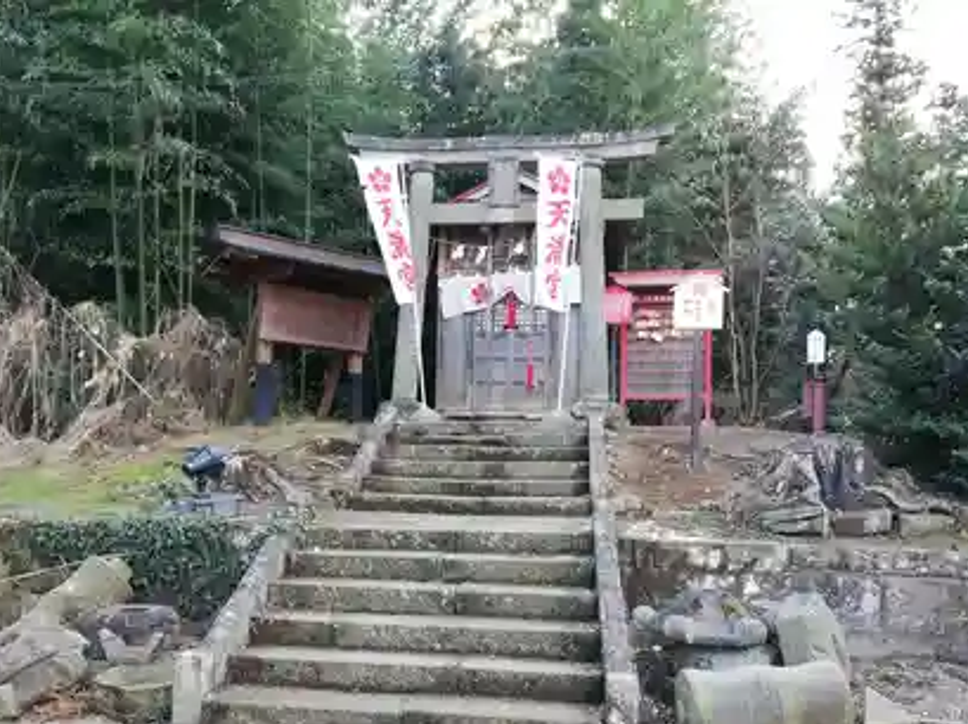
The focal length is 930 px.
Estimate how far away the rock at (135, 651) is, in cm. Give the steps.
Opposite edges: (98, 635), (164, 638)
Actual size: about 39.1 cm
Size in the image = sqrt((164 - 98)^2 + (638 - 635)^2) = 66 px
Distance = focal length * actual size / size in the image = 930 * 39.1 / 66 = 551.0 cm
